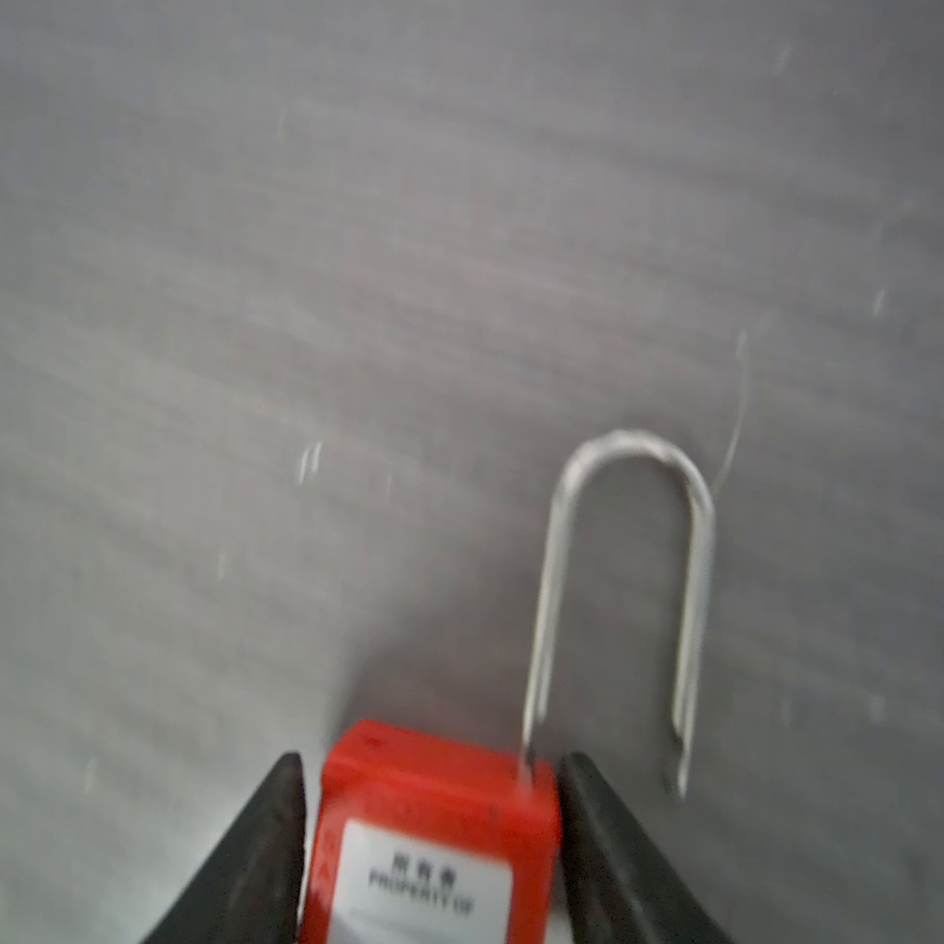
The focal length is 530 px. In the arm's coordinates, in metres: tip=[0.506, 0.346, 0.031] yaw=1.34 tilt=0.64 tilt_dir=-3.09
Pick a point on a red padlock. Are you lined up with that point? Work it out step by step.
Red padlock: at (433, 816)
Going straight down, the gripper lands at: (429, 779)
Gap right in the image ≈ 0.004 m
Gap up in the image ≈ 0.001 m
Image right, in the arm's axes = (cos(yaw), sin(yaw)) = (cos(1.34), sin(1.34)) = (0.229, 0.973)
Image up, in the arm's axes = (-sin(yaw), cos(yaw)) = (-0.973, 0.229)
Move = gap right × image right + gap up × image up = 0.004 × (0.229, 0.973) + 0.001 × (-0.973, 0.229) = (0.000, 0.004) m
Target = tip + move = (0.506, 0.346) + (0.000, 0.004) = (0.506, 0.350) m
Length of the move = √(0.000² + 0.004²) = 0.004 m
Lined up (within 0.02 m)? 0.004 < 0.02, so yes
